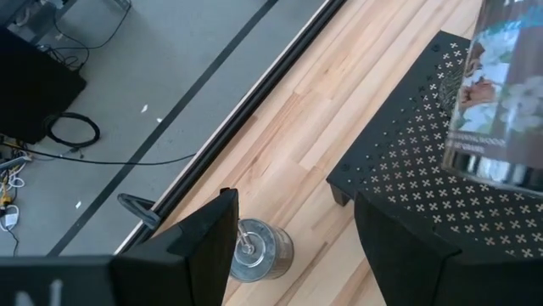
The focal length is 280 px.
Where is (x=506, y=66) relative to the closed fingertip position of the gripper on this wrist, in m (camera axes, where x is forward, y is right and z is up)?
(0.009, 0.092, 0.058)

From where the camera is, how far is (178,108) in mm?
1789

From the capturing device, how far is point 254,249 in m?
0.34

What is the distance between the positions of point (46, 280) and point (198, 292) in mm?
35

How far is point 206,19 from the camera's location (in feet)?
6.68

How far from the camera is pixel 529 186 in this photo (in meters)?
0.11

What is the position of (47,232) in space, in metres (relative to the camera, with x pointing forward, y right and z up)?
(1.732, -1.441, -0.489)

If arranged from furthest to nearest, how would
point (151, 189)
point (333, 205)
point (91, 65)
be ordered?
1. point (91, 65)
2. point (151, 189)
3. point (333, 205)

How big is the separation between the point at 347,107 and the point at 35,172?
2388 mm

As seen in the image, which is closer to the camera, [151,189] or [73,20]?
[151,189]

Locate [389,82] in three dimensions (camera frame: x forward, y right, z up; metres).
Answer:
(0.457, 0.194, 0.123)

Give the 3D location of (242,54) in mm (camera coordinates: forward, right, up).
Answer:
(1809, -208, 665)

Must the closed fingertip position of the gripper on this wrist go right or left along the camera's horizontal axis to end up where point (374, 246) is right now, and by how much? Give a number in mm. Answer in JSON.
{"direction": "right", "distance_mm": 23}

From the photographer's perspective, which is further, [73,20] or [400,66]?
[73,20]

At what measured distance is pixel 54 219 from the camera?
175.2 centimetres

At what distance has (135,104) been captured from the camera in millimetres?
1906

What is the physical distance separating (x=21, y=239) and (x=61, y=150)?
0.62 metres

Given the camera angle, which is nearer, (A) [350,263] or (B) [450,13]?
(A) [350,263]

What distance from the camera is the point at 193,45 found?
1971 mm

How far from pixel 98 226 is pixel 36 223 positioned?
1.730 ft

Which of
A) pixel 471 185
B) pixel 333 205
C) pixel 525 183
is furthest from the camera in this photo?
pixel 333 205

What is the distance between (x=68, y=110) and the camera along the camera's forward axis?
6.820 ft

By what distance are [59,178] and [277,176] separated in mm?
2044

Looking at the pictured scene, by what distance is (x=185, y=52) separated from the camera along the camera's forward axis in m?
1.97

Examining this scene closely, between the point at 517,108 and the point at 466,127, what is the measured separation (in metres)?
0.02

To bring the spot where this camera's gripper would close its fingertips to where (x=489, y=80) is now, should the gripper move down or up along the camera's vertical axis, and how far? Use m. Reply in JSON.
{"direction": "up", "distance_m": 0.053}

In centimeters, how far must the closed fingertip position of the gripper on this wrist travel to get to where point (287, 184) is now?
33.8
